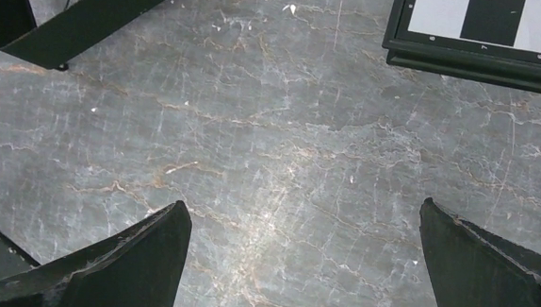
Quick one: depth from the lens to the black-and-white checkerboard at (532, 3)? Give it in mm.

around 257 millimetres

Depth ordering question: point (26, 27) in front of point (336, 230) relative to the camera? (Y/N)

N

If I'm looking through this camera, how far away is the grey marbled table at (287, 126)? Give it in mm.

around 348 millimetres

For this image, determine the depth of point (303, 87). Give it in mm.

around 348 millimetres

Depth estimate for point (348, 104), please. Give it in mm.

around 332 millimetres

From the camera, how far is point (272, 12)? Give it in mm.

around 367 millimetres

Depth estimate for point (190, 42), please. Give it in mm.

around 394 millimetres

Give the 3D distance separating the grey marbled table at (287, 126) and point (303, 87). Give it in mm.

around 36 millimetres

